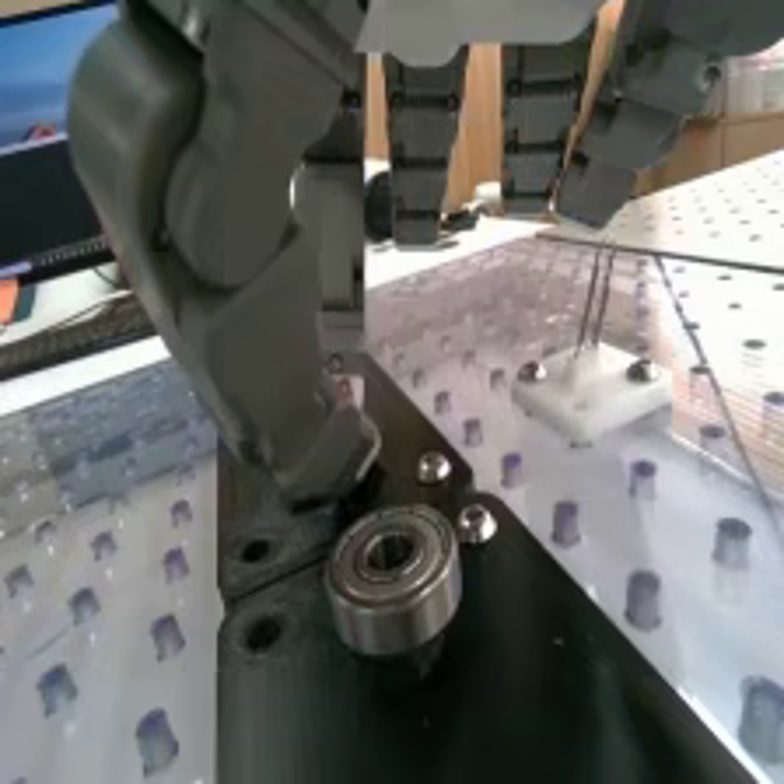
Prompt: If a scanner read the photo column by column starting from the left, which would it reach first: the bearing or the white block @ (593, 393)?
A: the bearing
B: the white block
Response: A

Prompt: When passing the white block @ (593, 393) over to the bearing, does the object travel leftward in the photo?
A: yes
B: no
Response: A

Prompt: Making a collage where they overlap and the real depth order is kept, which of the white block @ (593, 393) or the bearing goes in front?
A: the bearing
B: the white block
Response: A

